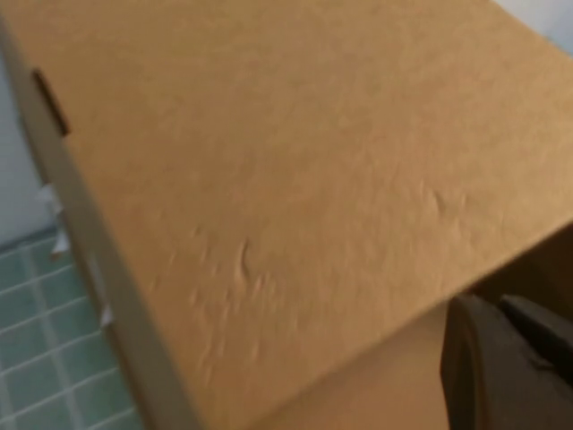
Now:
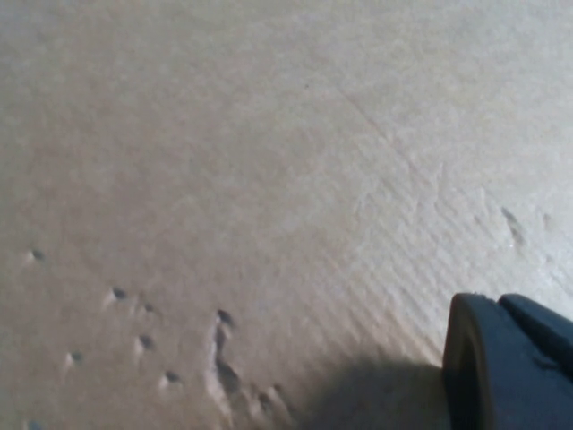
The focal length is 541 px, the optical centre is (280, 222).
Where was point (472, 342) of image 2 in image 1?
on the gripper
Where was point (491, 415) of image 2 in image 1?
on the gripper
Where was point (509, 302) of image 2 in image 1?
on the gripper
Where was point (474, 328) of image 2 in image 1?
on the gripper
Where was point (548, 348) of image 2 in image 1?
on the gripper
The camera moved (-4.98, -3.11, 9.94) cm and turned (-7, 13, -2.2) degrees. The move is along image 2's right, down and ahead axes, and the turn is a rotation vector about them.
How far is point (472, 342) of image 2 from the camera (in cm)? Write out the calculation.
Match in image 1: it moves with the camera, so can't triangulate
Depth ≈ 9.7 cm
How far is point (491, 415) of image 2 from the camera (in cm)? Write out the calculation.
Match in image 1: it moves with the camera, so can't triangulate
Depth ≈ 7.3 cm
